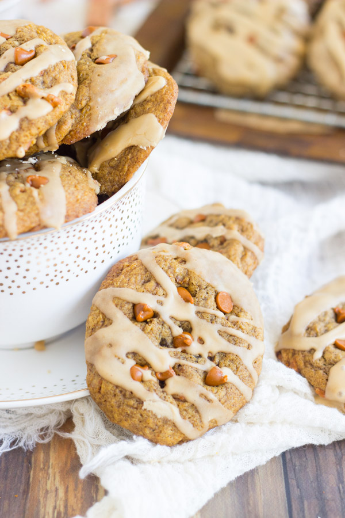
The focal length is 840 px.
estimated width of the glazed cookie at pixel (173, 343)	7.4 centimeters.
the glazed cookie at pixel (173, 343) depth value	31.3 centimeters.
